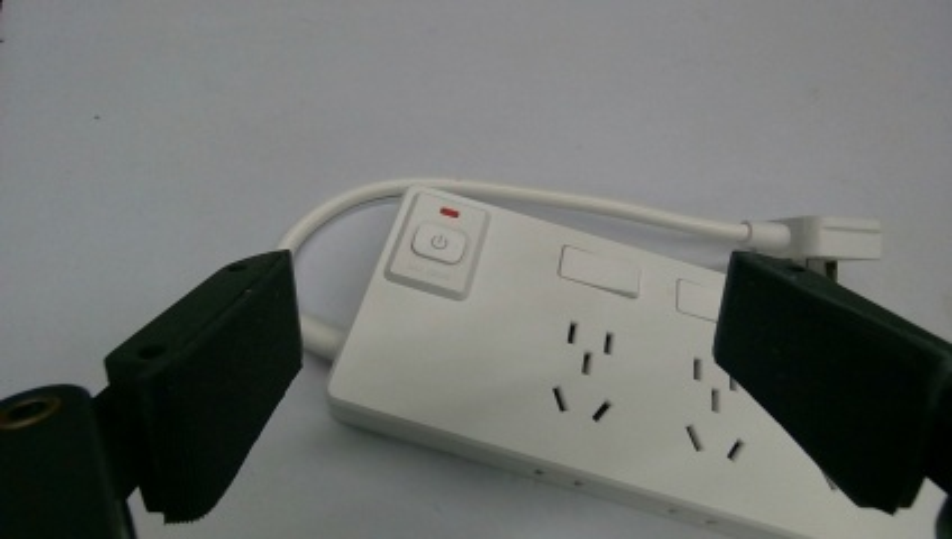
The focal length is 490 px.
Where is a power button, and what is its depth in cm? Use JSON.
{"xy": [438, 241], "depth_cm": 17.1}
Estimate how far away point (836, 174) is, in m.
0.26
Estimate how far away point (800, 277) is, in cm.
8.4
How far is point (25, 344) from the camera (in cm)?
16.2
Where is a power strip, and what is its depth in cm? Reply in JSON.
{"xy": [526, 362], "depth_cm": 15.6}
